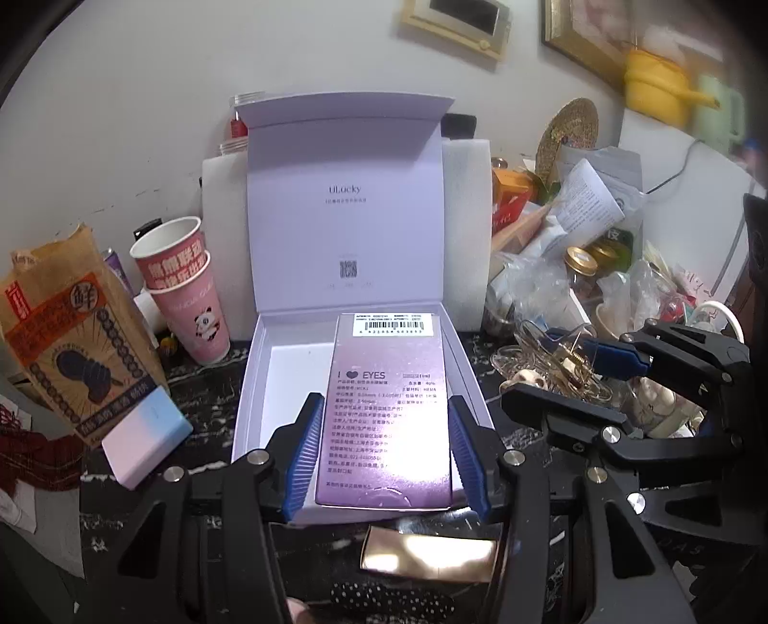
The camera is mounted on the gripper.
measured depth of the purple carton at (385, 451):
10.3 cm
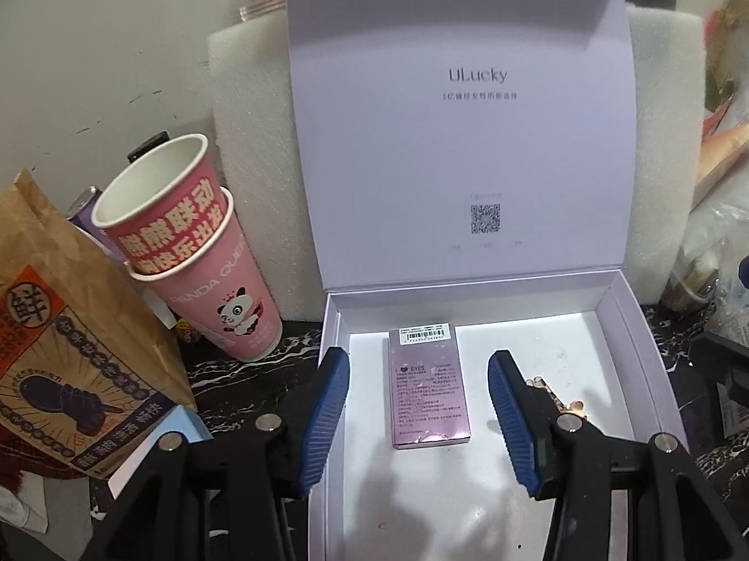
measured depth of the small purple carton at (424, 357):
24.4 cm
